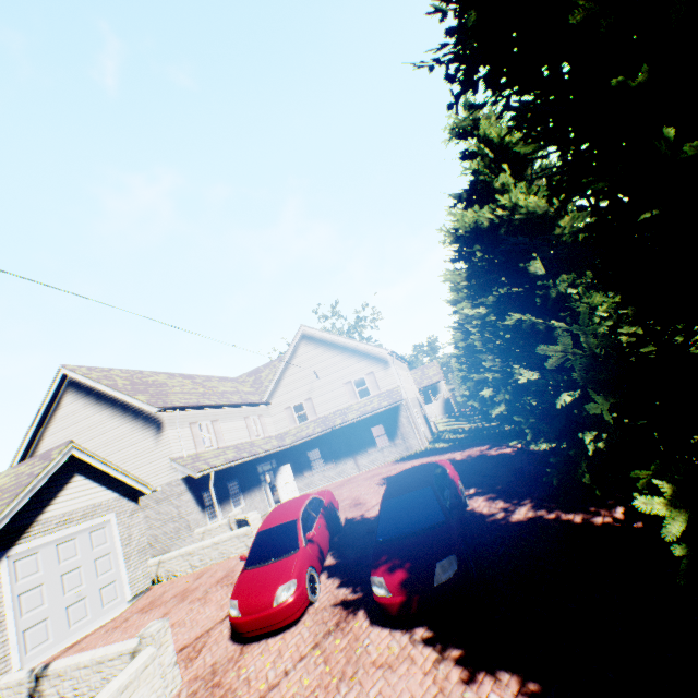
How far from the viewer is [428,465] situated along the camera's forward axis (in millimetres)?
9164

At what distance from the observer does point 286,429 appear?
25.9 meters

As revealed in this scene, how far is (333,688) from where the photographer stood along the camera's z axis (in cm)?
566

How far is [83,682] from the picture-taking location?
7.64m

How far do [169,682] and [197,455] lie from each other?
1138 cm

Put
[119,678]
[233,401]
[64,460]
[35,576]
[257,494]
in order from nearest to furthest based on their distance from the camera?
[119,678] < [35,576] < [64,460] < [257,494] < [233,401]

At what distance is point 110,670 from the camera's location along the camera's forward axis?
7488 millimetres

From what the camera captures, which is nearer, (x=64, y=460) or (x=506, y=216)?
(x=506, y=216)

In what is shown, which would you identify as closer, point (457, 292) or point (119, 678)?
point (119, 678)

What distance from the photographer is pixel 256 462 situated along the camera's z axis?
2242 cm

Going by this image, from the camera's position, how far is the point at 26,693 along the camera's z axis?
8047 mm

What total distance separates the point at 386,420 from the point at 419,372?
164ft

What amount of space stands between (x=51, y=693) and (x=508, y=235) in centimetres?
1503

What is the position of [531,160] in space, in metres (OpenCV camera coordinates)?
(2.05, -2.11, 3.92)

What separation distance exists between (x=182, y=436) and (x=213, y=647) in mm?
11163

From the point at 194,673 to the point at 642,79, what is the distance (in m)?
11.8

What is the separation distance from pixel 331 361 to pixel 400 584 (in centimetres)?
1972

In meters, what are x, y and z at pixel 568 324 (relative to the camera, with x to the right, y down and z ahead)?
(5.23, -0.58, 8.31)

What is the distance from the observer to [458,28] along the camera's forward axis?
14.4ft

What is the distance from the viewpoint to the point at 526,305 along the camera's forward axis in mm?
9570

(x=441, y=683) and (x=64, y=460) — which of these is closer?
(x=441, y=683)

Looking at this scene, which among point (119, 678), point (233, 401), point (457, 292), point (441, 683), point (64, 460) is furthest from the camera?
point (457, 292)

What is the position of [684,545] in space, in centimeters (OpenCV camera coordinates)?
(256, 150, 267)
